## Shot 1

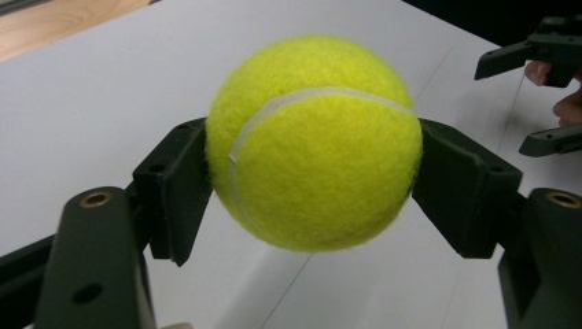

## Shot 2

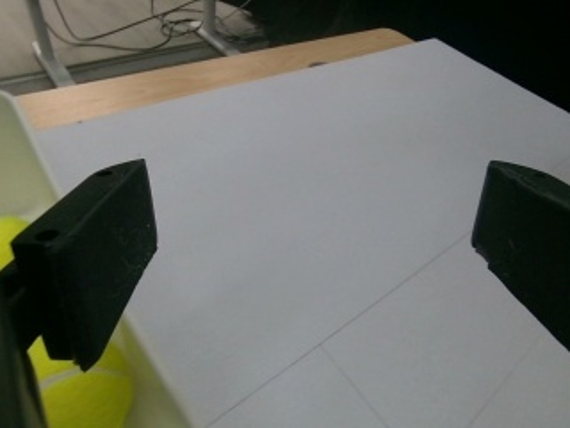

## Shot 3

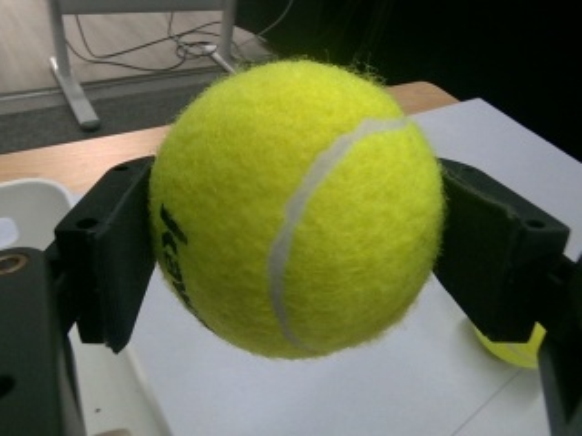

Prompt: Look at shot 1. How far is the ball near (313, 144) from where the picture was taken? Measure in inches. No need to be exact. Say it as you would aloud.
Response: three inches

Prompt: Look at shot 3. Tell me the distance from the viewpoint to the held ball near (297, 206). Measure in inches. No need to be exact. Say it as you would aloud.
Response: three inches

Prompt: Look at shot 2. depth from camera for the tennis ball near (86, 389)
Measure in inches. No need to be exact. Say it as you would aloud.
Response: six inches

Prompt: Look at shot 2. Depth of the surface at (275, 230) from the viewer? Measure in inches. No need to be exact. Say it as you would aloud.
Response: twelve inches

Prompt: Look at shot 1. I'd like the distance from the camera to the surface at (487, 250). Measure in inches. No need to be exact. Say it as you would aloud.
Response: three inches

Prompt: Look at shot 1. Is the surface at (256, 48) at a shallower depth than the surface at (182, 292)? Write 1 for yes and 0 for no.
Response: 0

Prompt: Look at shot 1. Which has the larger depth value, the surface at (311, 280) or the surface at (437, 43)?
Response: the surface at (437, 43)

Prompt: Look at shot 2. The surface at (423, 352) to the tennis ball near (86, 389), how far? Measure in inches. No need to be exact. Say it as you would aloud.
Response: eight inches

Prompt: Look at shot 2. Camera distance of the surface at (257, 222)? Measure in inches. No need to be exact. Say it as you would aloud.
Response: thirteen inches

